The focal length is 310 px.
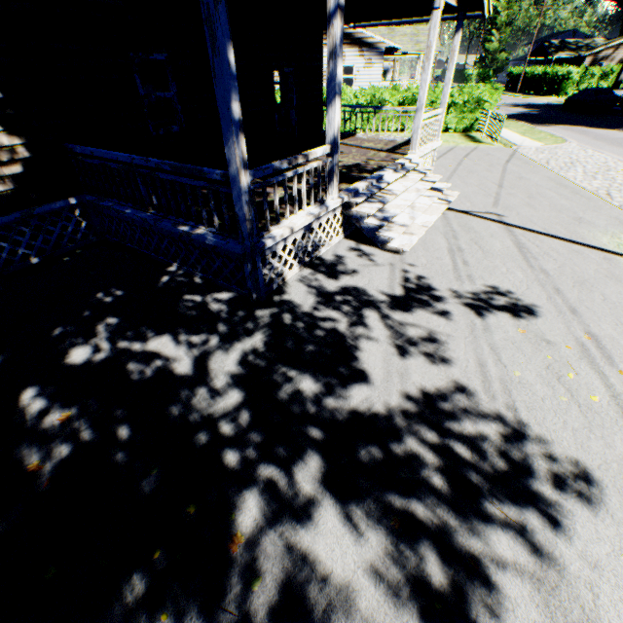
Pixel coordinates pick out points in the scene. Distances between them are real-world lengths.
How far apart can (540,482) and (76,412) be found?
200 inches

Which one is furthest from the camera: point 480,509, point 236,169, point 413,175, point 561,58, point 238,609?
point 561,58

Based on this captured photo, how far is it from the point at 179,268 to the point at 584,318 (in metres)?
7.23

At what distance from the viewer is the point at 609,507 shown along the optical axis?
2.82 m

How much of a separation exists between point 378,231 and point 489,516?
5375 millimetres

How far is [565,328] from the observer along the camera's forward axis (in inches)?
187

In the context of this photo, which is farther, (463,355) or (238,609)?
(463,355)

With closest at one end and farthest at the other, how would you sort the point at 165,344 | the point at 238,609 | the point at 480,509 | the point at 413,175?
1. the point at 238,609
2. the point at 480,509
3. the point at 165,344
4. the point at 413,175

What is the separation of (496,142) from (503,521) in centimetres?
1850

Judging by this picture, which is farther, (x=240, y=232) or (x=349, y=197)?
(x=349, y=197)

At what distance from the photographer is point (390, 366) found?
4.21 metres

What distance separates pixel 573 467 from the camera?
3.11 m

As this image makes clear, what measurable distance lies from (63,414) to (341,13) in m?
6.75

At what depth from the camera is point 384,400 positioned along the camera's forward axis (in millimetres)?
3775

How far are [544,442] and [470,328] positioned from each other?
1.86 m

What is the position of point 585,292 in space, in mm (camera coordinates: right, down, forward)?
(4845, -336, 5508)

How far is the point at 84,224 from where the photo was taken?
23.7 feet

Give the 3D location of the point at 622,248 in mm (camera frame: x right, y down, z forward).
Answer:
(6786, -1370, 6797)

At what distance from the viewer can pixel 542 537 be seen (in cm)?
265

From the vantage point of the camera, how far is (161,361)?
4.35 m

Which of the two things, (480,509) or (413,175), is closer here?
(480,509)

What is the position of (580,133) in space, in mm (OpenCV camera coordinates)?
(15877, -10479, 18375)

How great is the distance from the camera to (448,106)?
1850cm
